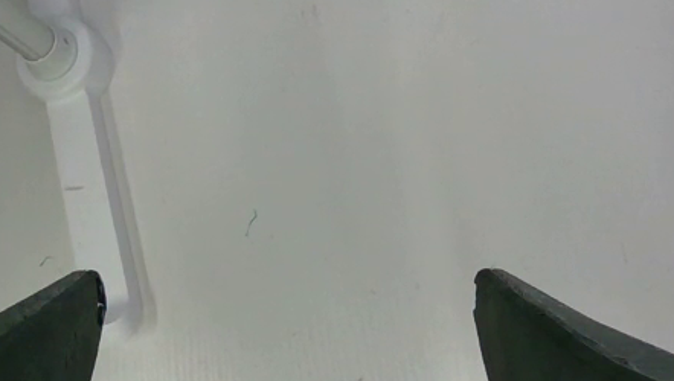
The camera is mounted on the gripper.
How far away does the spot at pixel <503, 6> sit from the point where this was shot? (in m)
roughly 0.416 meters
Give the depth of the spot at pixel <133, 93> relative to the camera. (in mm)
roughly 427 millimeters
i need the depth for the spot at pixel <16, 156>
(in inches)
roughly 16.7 inches
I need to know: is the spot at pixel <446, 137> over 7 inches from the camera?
yes
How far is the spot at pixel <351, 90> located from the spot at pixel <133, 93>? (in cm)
roughly 14.3 centimeters
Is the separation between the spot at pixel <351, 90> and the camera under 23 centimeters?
no
